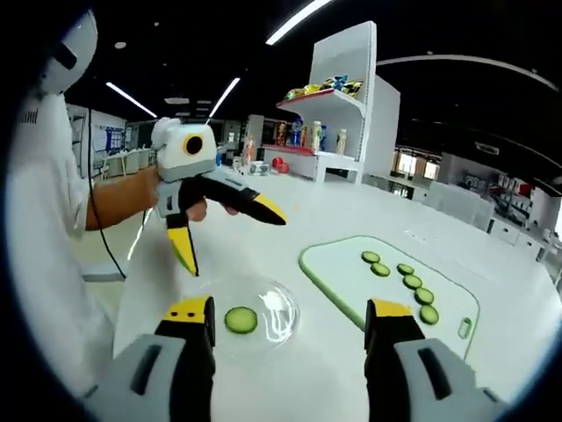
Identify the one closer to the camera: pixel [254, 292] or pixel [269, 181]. pixel [254, 292]
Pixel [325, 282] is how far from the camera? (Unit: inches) 9
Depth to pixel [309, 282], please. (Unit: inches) 9
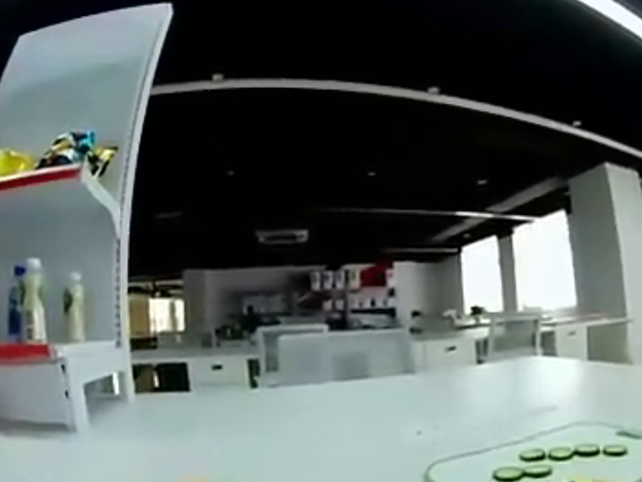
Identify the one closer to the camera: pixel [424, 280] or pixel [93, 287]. pixel [93, 287]
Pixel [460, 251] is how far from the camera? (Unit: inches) 235
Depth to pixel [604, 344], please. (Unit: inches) 132
